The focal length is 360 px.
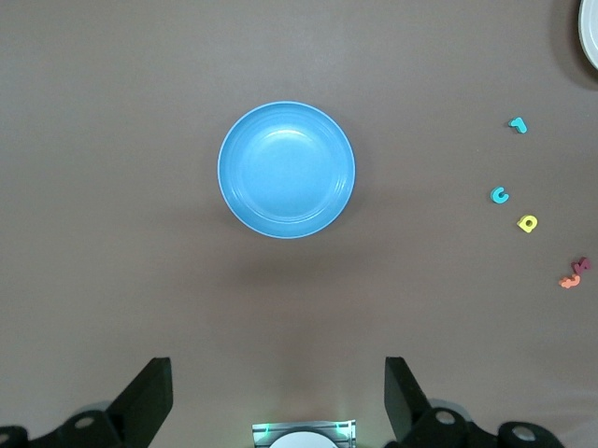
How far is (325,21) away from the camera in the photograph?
0.488m

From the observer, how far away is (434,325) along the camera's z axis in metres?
0.624

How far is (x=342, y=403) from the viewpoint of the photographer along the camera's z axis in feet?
2.193

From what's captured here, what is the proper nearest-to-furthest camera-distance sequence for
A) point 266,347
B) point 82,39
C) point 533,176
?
point 82,39 → point 533,176 → point 266,347

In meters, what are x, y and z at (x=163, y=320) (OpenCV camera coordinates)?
(-0.234, 0.157, 0.613)

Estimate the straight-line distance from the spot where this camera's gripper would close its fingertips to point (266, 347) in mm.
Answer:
492

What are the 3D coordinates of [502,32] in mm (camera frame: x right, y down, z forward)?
(276, -271, 495)

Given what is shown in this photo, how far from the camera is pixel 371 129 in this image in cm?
52.9

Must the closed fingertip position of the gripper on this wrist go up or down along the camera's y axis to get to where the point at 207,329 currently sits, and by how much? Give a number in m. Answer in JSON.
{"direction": "down", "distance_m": 0.111}

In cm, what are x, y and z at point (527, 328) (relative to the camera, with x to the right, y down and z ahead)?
(39.5, 17.5, 62.8)

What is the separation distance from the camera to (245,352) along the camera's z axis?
633mm

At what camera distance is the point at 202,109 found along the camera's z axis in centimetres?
51.8

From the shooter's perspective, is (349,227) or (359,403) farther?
(359,403)

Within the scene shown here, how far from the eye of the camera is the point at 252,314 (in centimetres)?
61.2

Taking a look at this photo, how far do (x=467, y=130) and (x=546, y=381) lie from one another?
0.491m

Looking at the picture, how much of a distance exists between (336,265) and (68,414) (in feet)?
1.875

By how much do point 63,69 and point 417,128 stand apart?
508mm

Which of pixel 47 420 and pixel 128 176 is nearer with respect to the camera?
pixel 128 176

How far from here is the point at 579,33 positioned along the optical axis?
0.495m

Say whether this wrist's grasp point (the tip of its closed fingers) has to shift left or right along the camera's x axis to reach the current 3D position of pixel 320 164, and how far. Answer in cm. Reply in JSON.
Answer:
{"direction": "right", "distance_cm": 3.7}

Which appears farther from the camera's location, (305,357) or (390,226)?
(305,357)

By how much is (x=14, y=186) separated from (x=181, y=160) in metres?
0.260

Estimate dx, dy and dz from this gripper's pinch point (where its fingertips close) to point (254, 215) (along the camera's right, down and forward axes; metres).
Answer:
(-0.061, -0.082, 0.384)

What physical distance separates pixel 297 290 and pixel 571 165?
1.534 feet

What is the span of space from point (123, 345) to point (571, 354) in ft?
2.608

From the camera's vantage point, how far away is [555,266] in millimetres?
597

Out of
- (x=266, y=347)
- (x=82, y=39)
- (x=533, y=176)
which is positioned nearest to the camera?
(x=82, y=39)
